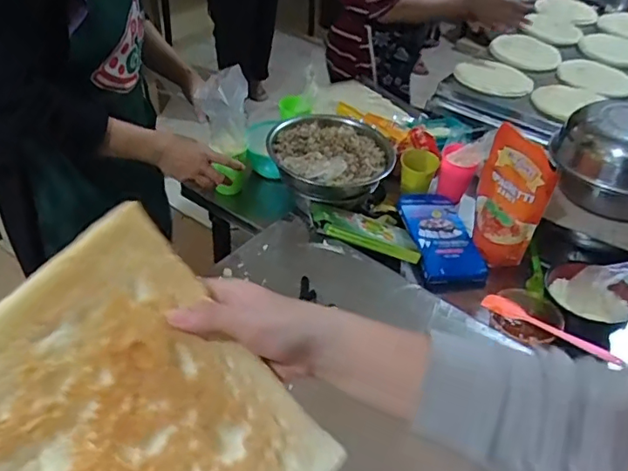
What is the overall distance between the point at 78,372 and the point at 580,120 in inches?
36.78

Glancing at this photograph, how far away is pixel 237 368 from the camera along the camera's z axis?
0.396m

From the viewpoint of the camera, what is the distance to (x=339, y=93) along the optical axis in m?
1.414

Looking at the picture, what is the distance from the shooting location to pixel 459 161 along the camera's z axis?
1.141m

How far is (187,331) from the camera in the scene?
371mm

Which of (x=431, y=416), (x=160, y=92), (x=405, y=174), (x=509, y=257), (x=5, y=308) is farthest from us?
(x=160, y=92)

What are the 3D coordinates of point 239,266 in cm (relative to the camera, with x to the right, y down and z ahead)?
(-11.7, 4.9, 87.3)

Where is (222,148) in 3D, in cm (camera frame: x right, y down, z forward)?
(-17.0, -16.2, 103.9)

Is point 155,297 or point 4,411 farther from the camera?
point 155,297

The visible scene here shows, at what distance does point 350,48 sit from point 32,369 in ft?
4.524

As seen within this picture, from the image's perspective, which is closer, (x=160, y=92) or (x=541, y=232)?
(x=541, y=232)

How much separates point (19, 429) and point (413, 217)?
2.823 feet

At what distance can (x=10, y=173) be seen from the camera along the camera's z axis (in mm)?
937

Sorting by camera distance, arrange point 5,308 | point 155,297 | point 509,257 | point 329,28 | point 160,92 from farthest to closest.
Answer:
point 160,92 → point 329,28 → point 509,257 → point 155,297 → point 5,308

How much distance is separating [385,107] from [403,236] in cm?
50.1

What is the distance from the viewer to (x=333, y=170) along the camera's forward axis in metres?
1.000

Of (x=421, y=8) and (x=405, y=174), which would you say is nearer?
(x=405, y=174)

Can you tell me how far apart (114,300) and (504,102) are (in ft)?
4.032

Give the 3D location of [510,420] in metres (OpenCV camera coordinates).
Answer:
(0.139, 0.131, 0.394)

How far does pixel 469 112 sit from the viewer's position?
1.376 metres

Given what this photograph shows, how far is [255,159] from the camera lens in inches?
44.69

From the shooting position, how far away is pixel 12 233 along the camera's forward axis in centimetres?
102.7

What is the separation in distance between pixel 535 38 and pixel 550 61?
118 mm
